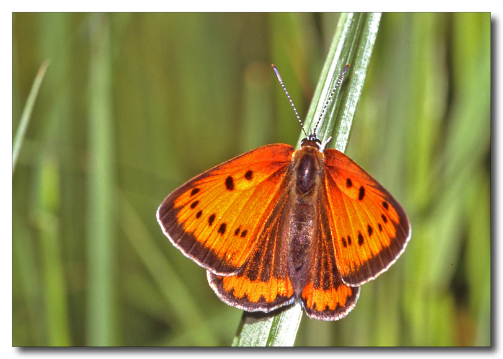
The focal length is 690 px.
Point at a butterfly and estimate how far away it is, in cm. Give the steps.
Location: (287, 227)
Edges: (157, 217), (410, 234)
Size in pixels = √((410 − 157)² + (234 − 217)²) = 254 px
Physical size ≈ 3.3 cm
Depth = focal length × physical size / size in pixels = 690 × 3.3 / 254 = 9.0 cm
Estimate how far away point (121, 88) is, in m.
0.130
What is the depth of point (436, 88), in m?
0.111
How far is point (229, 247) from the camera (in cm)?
9.0
